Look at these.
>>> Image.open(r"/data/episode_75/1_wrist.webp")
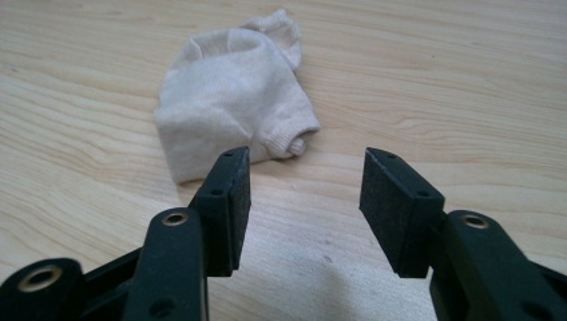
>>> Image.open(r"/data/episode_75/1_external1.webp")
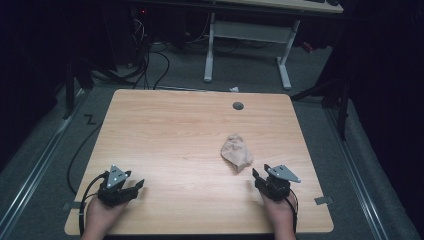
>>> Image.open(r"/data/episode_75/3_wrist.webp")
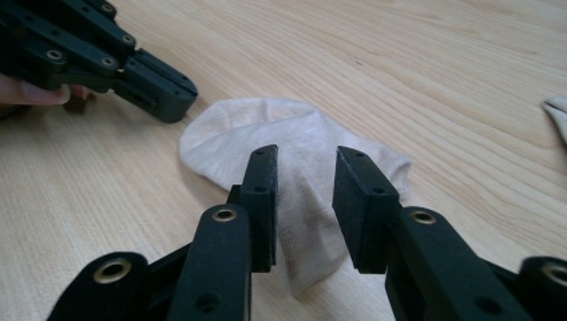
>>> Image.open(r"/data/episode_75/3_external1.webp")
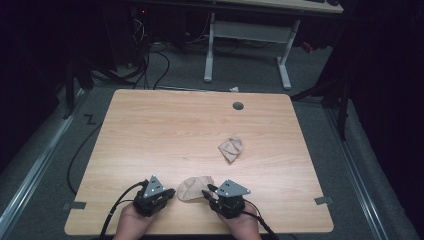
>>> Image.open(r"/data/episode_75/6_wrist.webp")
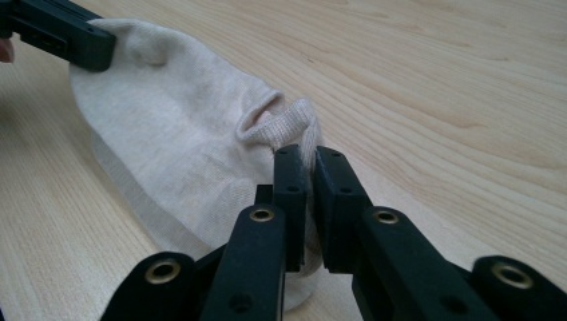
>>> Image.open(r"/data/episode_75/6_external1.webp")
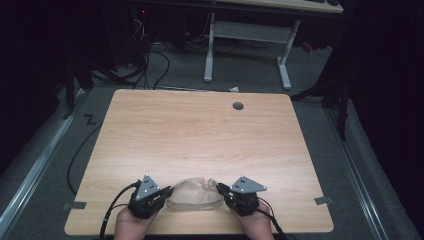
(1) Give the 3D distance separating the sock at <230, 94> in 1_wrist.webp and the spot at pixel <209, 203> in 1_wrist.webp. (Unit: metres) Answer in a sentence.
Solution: My estimate is 0.082 metres.
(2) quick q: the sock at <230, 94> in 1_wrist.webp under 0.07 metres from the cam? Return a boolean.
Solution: False
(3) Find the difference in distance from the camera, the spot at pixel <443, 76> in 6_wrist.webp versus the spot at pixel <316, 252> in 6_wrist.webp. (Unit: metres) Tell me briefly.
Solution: Something like 0.143 metres.
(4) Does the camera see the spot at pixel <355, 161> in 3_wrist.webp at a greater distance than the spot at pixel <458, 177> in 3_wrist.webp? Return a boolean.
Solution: False
